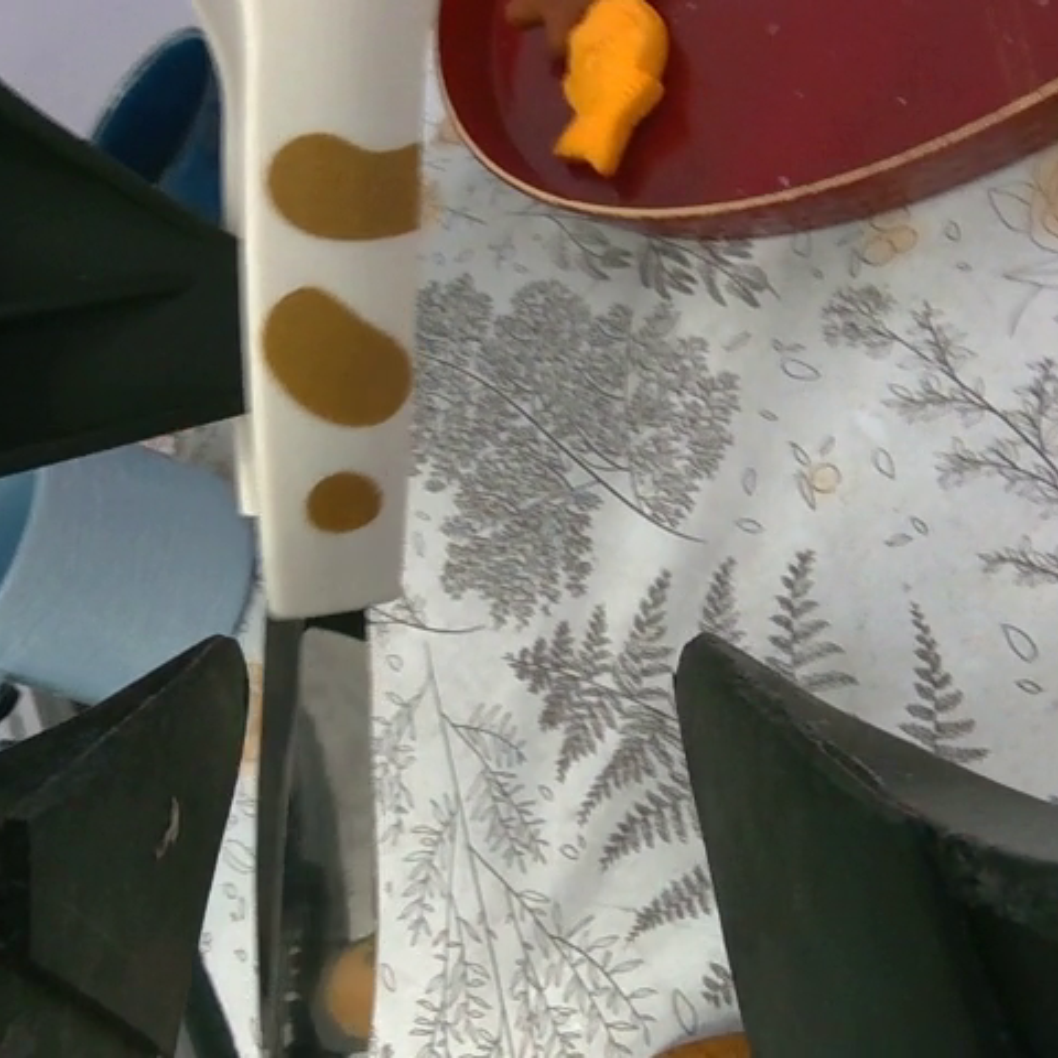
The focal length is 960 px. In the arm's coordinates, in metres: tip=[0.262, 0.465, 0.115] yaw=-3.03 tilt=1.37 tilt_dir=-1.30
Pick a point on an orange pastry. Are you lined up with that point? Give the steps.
Orange pastry: at (613, 78)
Going straight down, the gripper lands at: (739, 768)
Gap right in the picture ~ -0.003 m
Gap up in the picture ~ 0.211 m
Picture right, in the arm's axes = (cos(yaw), sin(yaw)) = (cos(-3.03), sin(-3.03)) = (-0.994, -0.111)
Picture up, in the arm's axes = (-sin(yaw), cos(yaw)) = (0.111, -0.994)
Move = gap right * picture right + gap up * picture up = -0.003 * (-0.994, -0.111) + 0.211 * (0.111, -0.994) = (0.026, -0.209) m
New position = tip + move = (0.262, 0.465) + (0.026, -0.209) = (0.288, 0.256) m
Length of the move = sqrt(0.026**2 + (-0.209)**2) = 0.211 m
Lined up (within 0.02 m)? 0.211 >= 0.02, so no
